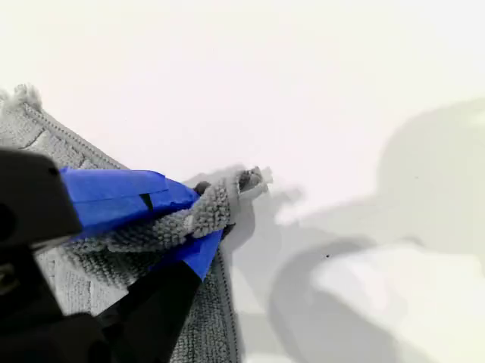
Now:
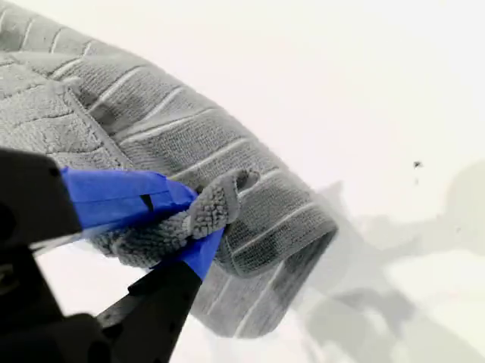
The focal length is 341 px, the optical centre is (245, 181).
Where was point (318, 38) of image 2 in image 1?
out of view
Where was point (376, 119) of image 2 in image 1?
[425, 63]
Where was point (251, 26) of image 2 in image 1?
out of view
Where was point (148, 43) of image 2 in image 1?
out of view
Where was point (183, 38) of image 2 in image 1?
out of view
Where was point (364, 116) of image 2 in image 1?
[405, 60]
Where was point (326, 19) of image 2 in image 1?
out of view
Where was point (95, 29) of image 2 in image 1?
out of view
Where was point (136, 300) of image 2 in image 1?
on the gripper
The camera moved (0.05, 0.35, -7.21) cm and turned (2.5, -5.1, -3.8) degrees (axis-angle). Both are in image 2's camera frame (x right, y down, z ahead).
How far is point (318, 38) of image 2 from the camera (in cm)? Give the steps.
Match in image 1: out of view, so can't triangulate
Depth by eye ≈ 17.9 cm
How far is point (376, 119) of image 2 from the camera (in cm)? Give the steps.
Match in image 1: (425, 63)
Lens distortion: small
With the camera's turn undone = (425, 63) rotated by (-2.5, 5.1, 3.8) degrees = (470, 87)
Disparity in x = 470 − 376 = 94 px
Pixels from centre = 470 − 245 = 225 px
Depth = (focal length × move right − pixels from centre × move ahead) ÷ disparity = (341 × 0.05 − 225 × (-7.21)) ÷ 94 = (17.05 − (-1622.25)) ÷ 94 = 1639.3 ÷ 94 = 17.4 cm
